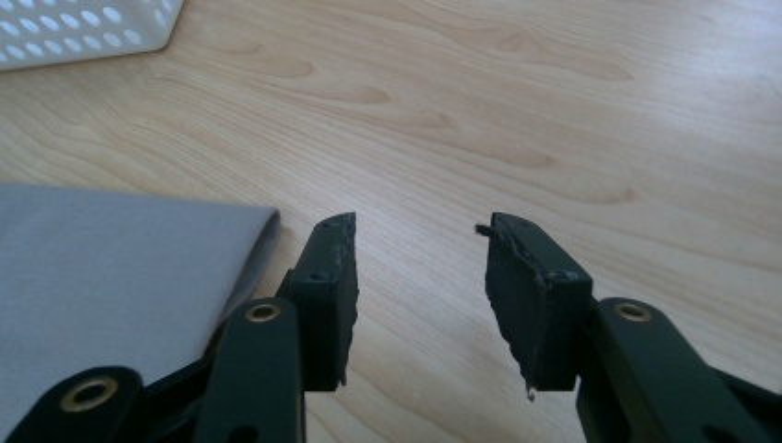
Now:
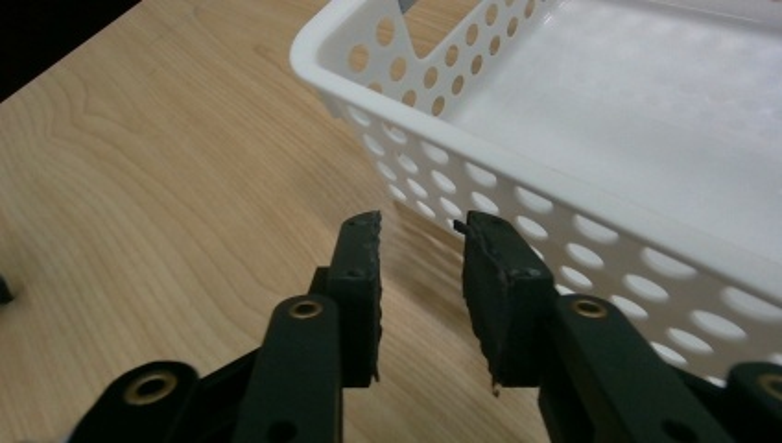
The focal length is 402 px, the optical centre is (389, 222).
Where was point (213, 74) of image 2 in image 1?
out of view
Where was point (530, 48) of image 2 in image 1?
out of view
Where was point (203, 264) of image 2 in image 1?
[26, 120]
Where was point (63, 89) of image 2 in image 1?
out of view
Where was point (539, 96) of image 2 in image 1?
out of view
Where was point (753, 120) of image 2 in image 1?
out of view
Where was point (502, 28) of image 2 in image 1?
out of view
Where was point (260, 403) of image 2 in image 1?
on the gripper
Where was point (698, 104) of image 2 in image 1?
out of view
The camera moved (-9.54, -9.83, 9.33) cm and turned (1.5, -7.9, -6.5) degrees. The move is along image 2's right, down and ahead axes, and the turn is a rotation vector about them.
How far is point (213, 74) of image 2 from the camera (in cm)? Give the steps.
In image 1: out of view, so can't triangulate
Depth: about 25.5 cm
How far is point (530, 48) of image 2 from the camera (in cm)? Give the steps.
In image 1: out of view, so can't triangulate
Depth: about 19.7 cm
